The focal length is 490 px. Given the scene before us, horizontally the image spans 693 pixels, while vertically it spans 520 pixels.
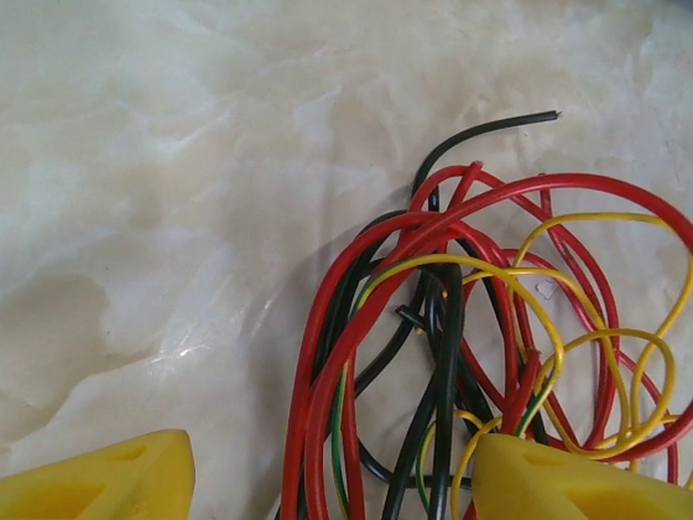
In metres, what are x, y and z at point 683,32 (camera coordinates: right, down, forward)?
(0.179, -0.121, 0.268)

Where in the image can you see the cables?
[463,349]

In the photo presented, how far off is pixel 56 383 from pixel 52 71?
0.237ft

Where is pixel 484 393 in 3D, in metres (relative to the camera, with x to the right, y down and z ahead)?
(0.043, 0.042, 0.152)

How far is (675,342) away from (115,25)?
23.7 centimetres

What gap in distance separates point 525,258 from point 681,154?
13.2cm

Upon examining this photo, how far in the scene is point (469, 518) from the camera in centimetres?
11.2

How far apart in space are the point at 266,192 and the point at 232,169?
0.01 metres

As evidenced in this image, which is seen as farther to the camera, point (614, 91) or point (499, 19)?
point (614, 91)

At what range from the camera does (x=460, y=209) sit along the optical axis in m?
0.12

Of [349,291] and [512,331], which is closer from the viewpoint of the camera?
[349,291]

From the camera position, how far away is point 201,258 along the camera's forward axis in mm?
121

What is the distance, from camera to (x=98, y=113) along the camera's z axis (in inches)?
4.57

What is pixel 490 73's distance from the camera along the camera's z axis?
7.36 inches

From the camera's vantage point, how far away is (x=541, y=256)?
18.0cm

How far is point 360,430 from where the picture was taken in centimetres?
13.2

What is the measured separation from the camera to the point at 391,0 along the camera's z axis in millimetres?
170
